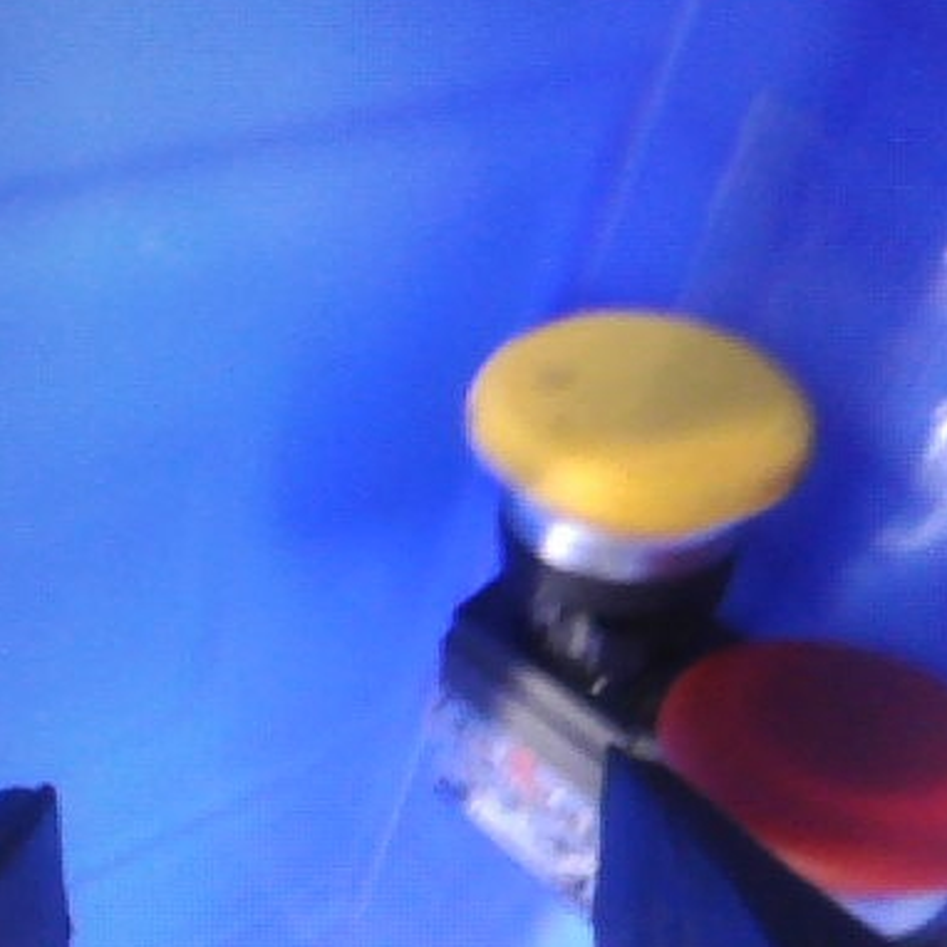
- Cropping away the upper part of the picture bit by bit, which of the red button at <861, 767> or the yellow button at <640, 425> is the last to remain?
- the red button
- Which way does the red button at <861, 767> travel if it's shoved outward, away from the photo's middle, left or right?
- right
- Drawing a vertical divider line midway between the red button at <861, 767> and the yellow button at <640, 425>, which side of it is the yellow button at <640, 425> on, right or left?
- left
